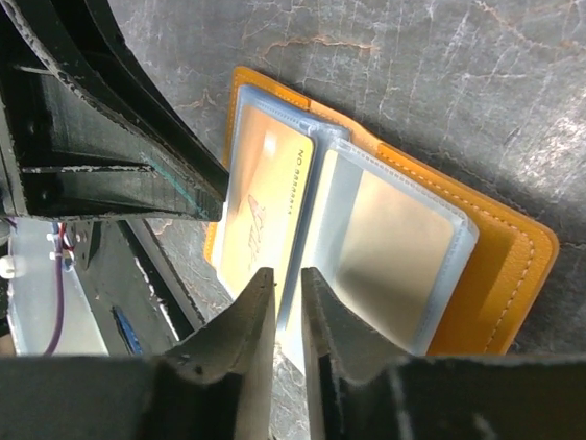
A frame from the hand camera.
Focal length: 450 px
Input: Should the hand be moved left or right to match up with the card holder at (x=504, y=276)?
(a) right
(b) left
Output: (a)
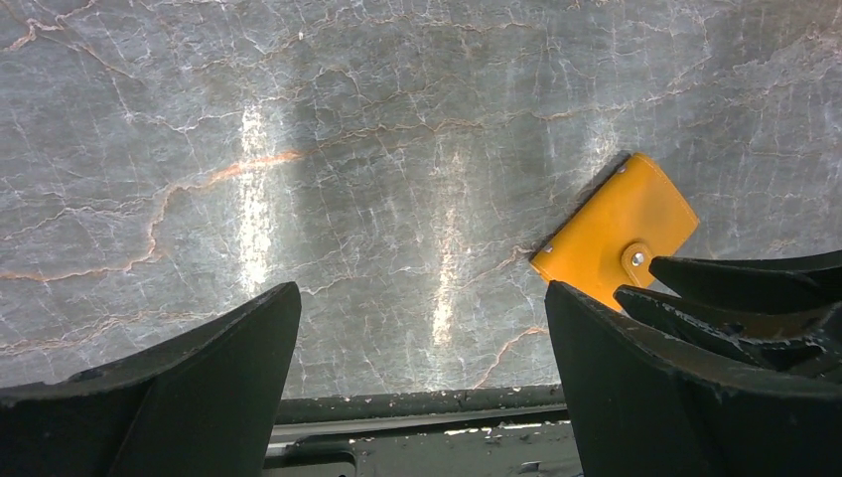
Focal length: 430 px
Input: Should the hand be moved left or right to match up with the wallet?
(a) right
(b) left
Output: (a)
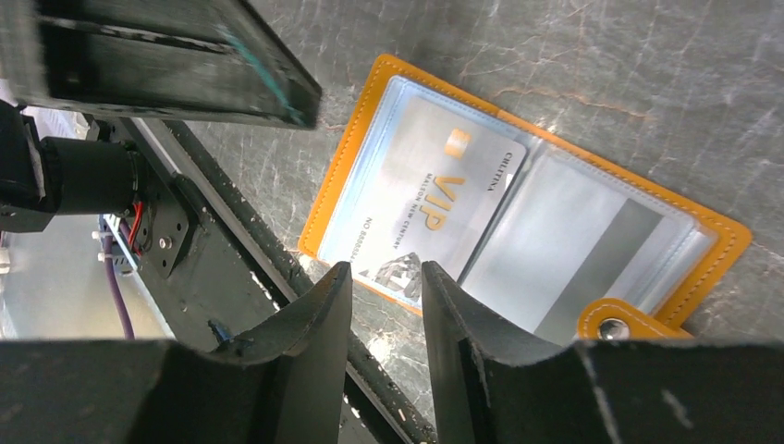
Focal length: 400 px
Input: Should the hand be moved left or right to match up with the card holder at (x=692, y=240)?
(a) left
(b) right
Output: (b)
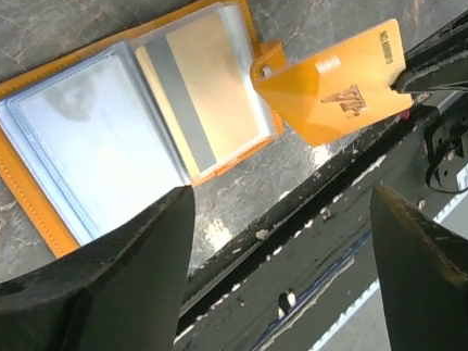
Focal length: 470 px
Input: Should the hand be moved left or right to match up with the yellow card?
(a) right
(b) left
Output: (a)
